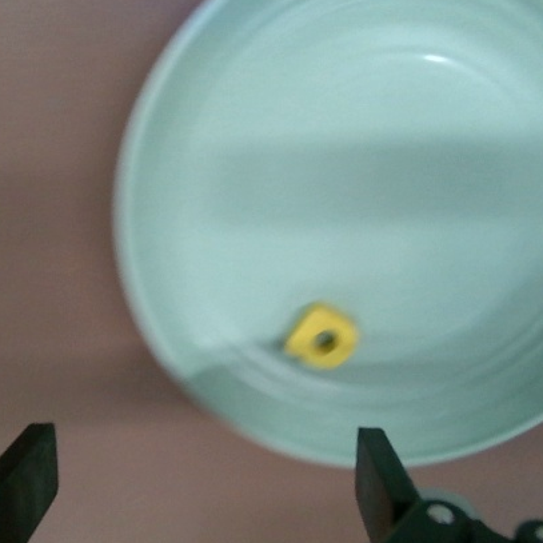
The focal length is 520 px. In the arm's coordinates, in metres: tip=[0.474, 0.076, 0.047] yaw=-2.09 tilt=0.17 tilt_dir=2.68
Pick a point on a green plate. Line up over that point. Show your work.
Green plate: pixel (403, 128)
Where the gripper would land: (215, 373)
Offset right in the image ≈ 0.070 m
Offset up in the image ≈ 0.093 m
Image right, in the arm's axes = (cos(yaw), sin(yaw)) = (cos(-2.09), sin(-2.09)) = (-0.496, -0.868)
Image up, in the arm's axes = (-sin(yaw), cos(yaw)) = (0.868, -0.496)
Move = offset right * image right + offset up * image up = 0.070 * (-0.496, -0.868) + 0.093 * (0.868, -0.496) = (0.046, -0.107) m
Target = tip + move = (0.474, 0.076) + (0.046, -0.107) = (0.520, -0.031) m
Distance to move = sqrt(0.046^2 + (-0.107)^2) = 0.116 m
Lined up before moving (within 0.02 m)? 0.116 >= 0.02, so no
